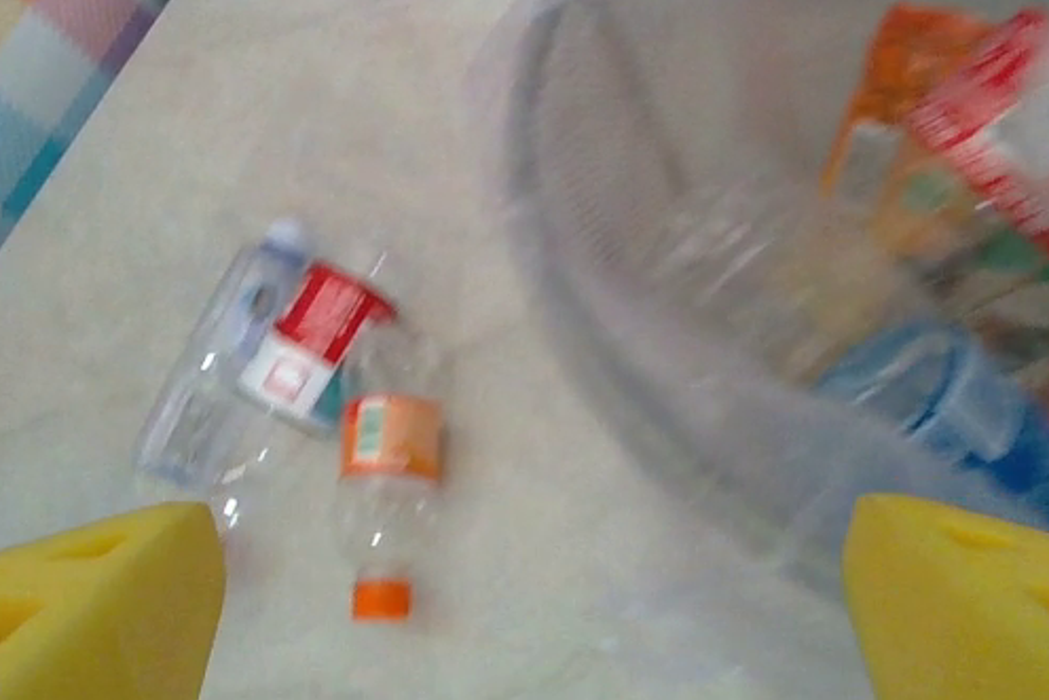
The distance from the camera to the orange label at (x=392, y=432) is 44.4 centimeters.
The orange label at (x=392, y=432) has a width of 5.4 centimeters.
